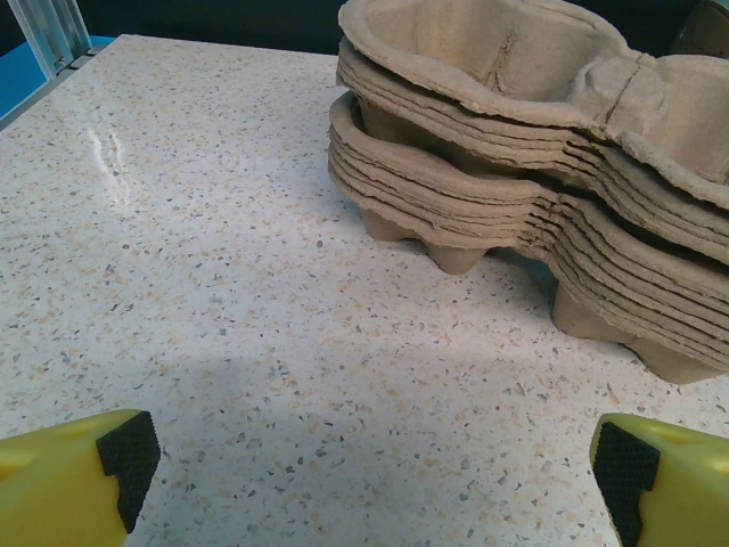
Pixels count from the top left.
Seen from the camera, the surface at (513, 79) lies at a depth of 212 mm.
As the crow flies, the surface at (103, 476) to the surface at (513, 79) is 220 mm.
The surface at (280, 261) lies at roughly 226 mm from the camera.
